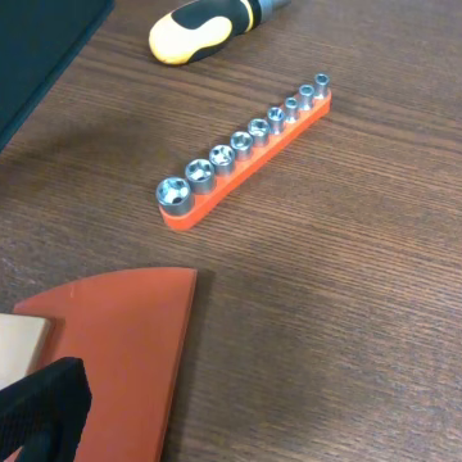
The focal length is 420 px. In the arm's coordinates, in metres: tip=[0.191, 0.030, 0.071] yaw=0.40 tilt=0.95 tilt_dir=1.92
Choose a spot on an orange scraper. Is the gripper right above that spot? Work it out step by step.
Orange scraper: at (118, 347)
Going straight down, the gripper lands at: (274, 418)
Offset right in the picture ≈ -0.065 m
Offset up in the picture ≈ 0.025 m
Picture right, in the arm's axes = (cos(yaw), sin(yaw)) = (cos(0.40), sin(0.40)) = (0.921, 0.389)
Picture up, in the arm's axes = (-sin(yaw), cos(yaw)) = (-0.389, 0.921)
Move = offset right · picture right + offset up · picture up = -0.065 · (0.921, 0.389) + 0.025 · (-0.389, 0.921) = (-0.070, -0.002) m
Target = tip + move = (0.191, 0.030) + (-0.070, -0.002) = (0.121, 0.028) m
Distance to move = √((-0.070)² + (-0.002)²) = 0.070 m
Lined up (within 0.02 m)? 0.070 ≥ 0.02, so no
